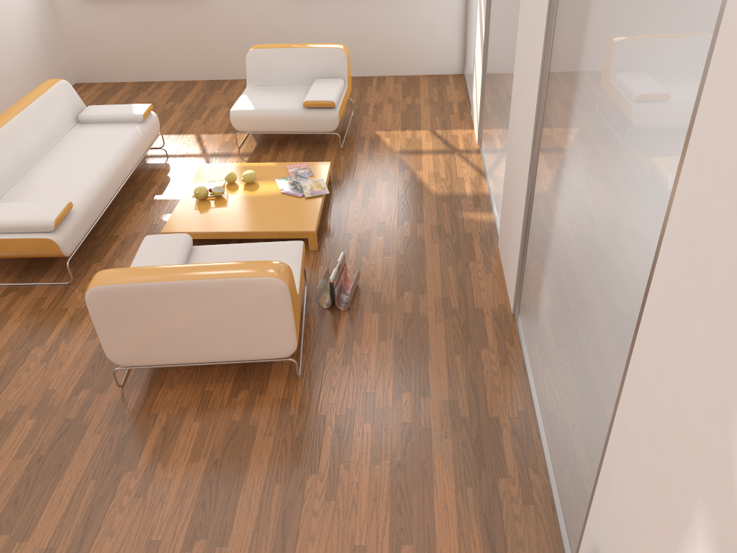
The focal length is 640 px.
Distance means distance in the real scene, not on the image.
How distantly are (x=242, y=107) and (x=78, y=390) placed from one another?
9.56ft

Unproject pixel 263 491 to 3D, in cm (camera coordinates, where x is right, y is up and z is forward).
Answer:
(-44, -89, 266)

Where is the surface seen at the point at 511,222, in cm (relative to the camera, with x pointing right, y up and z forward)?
(79, 30, 355)

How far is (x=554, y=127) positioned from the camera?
256cm

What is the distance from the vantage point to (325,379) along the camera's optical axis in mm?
3171

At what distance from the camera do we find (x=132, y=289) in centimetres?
279

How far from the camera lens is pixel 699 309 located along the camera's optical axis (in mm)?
1233

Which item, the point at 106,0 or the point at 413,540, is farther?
the point at 106,0

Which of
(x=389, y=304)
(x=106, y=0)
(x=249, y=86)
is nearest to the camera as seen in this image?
(x=389, y=304)

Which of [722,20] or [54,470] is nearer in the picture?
[722,20]

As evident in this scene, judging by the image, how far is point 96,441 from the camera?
2.91 metres

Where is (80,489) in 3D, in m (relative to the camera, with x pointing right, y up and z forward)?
(-1.22, -0.90, 2.70)

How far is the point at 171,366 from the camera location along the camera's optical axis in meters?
3.07

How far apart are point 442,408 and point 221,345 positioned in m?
1.08

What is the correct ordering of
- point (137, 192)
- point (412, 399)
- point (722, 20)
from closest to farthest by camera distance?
point (722, 20) → point (412, 399) → point (137, 192)

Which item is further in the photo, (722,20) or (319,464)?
(319,464)

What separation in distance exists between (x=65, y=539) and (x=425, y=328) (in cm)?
193

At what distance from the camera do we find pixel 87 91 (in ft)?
22.4

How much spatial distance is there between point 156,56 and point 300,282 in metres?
4.73

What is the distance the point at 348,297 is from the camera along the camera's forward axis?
12.1ft

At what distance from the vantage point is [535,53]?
2.84 metres

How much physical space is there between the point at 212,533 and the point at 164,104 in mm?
5011

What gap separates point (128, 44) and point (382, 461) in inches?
230
